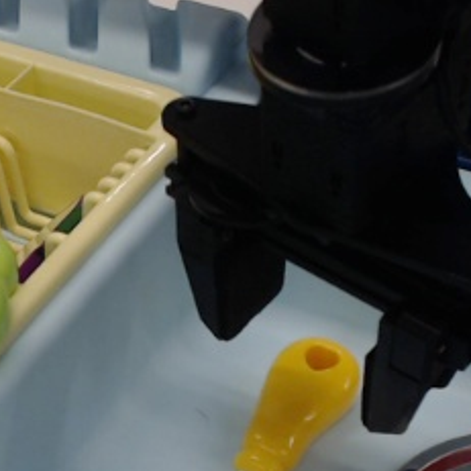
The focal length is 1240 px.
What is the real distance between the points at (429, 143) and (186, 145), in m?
0.064
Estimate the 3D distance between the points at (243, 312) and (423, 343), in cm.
7.6
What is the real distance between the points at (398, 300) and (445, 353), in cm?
1.7
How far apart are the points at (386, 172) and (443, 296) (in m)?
0.032
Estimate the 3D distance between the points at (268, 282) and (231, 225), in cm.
3.9
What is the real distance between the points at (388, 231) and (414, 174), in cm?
1.7
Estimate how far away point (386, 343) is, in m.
0.293
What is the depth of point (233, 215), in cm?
31.7
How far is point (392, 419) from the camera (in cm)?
31.4
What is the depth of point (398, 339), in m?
0.289
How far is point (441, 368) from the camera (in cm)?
29.6
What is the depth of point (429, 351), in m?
0.285
